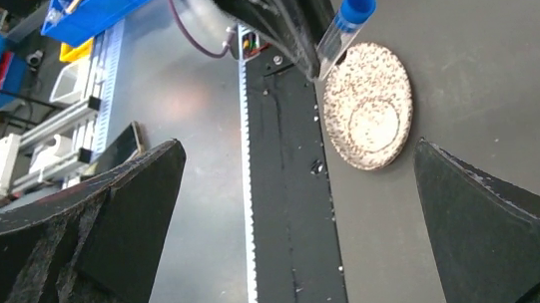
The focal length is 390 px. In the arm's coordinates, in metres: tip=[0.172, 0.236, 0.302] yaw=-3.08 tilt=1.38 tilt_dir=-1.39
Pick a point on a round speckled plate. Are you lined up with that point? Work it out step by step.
Round speckled plate: at (366, 95)
Where the gripper would land if lowered vertically: (455, 238)
Offset right in the image: about -0.077 m
Offset up in the image: about 0.173 m
Image right, in the arm's axes = (cos(yaw), sin(yaw)) = (cos(-3.08), sin(-3.08)) = (-0.998, -0.062)
Image up, in the arm's axes = (-sin(yaw), cos(yaw)) = (0.062, -0.998)
Move = offset right * image right + offset up * image up = -0.077 * (-0.998, -0.062) + 0.173 * (0.062, -0.998) = (0.088, -0.168) m
Target = tip + move = (0.172, 0.236) + (0.088, -0.168) = (0.260, 0.068) m
Distance to move = sqrt(0.088^2 + (-0.168)^2) = 0.190 m
Lined up (within 0.02 m)? 0.190 >= 0.02, so no
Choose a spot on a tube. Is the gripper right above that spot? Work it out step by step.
Tube: at (358, 7)
Where the gripper would land if lowered vertically: (455, 238)
Offset right in the image: about 0.030 m, after correcting for the viewing angle (in raw pixels, the point is left of the landing spot)
Offset up in the image: about 0.052 m
Image right, in the arm's axes = (cos(yaw), sin(yaw)) = (cos(-3.08), sin(-3.08)) = (-0.998, -0.062)
Image up, in the arm's axes = (-sin(yaw), cos(yaw)) = (0.062, -0.998)
Move = offset right * image right + offset up * image up = 0.030 * (-0.998, -0.062) + 0.052 * (0.062, -0.998) = (-0.027, -0.054) m
Target = tip + move = (0.172, 0.236) + (-0.027, -0.054) = (0.145, 0.182) m
Distance to move = sqrt((-0.027)^2 + (-0.054)^2) = 0.060 m
Lined up (within 0.02 m)? 0.060 >= 0.02, so no
